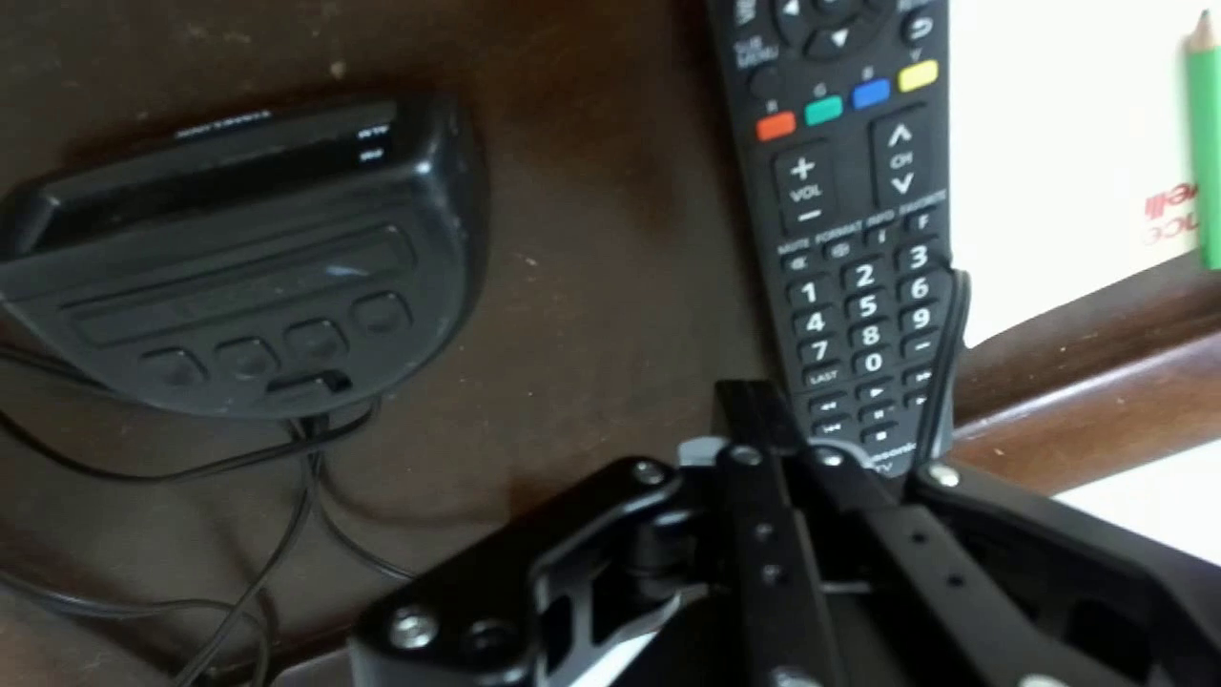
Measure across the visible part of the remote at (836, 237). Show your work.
True size ≈ 5.1 cm
Endpoints: (755, 239), (948, 235)
Size in the image = √((948 - 755)² + (239 - 235)²) = 193 px
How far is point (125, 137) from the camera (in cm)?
16.1
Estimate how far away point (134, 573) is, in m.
0.254
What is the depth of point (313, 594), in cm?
27.4
